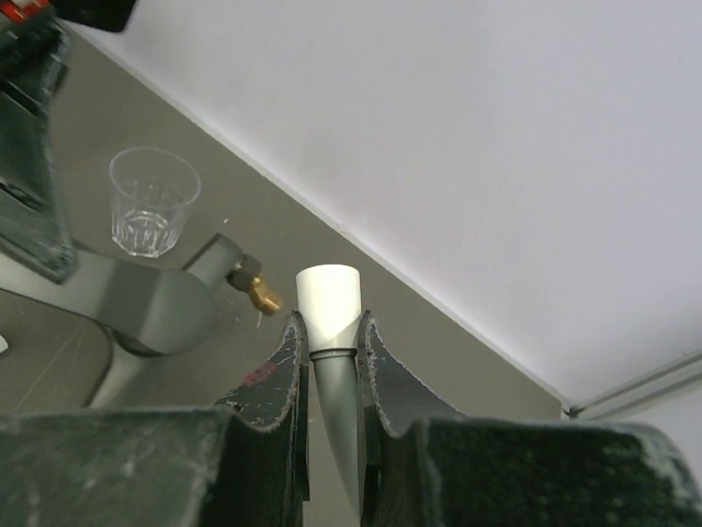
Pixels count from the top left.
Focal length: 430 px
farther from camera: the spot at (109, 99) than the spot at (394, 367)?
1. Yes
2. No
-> 1
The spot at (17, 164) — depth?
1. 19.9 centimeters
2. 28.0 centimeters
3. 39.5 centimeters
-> 1
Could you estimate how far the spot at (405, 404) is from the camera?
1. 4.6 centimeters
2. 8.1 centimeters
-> 2
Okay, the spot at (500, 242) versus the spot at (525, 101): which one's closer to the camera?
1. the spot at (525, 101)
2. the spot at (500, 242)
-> 1
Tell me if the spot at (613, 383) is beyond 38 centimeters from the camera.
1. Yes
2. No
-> 1
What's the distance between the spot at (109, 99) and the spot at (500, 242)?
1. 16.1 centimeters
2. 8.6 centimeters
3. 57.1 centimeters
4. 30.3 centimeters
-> 3
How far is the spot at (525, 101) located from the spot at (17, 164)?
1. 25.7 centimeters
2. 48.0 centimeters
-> 2
